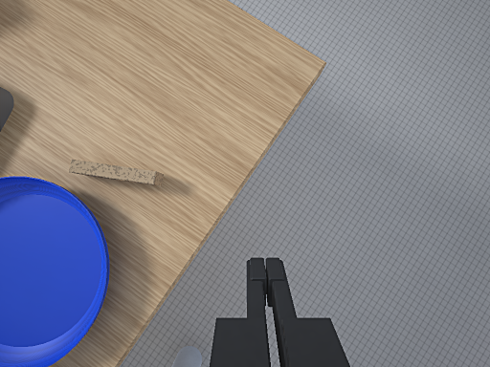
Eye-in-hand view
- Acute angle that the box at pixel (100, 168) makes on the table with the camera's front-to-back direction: 77°
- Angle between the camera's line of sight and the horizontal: 85°
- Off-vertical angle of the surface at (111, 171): 90°
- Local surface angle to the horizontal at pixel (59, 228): 0°
